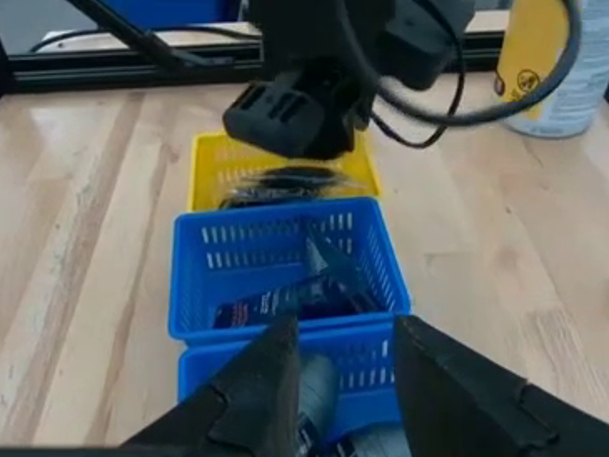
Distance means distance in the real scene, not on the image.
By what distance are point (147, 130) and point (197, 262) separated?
24.0cm

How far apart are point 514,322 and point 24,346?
0.361 metres

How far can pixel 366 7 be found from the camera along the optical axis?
0.230 metres

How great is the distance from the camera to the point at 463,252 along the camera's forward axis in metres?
0.448

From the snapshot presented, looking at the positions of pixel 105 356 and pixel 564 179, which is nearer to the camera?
pixel 105 356

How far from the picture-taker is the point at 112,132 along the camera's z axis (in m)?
0.597

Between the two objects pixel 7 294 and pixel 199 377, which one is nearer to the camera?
pixel 199 377

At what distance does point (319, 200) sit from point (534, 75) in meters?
0.277

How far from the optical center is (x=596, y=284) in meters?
0.421

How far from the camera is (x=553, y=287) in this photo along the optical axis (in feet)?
1.374

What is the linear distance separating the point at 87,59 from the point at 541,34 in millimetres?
530

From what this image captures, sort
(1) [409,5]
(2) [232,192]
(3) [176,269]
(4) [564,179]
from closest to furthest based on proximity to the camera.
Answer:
(1) [409,5] → (3) [176,269] → (2) [232,192] → (4) [564,179]

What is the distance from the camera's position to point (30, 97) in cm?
66.2

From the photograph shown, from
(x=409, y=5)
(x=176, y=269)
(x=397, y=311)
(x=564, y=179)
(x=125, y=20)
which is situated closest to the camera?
(x=409, y=5)

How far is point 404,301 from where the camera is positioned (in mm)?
339

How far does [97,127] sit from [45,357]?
12.24 inches

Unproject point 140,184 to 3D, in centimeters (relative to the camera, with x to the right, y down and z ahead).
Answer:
(-16.1, -4.3, 52.7)

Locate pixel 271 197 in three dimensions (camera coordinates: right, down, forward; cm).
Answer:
(-2.6, -2.3, 41.7)

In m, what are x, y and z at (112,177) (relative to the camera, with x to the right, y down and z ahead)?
(-0.193, -0.051, 0.537)

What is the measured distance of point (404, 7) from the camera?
11.91 inches

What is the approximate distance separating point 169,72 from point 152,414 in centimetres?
44.9

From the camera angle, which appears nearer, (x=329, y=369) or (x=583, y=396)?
(x=329, y=369)

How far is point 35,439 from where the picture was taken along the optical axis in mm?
334
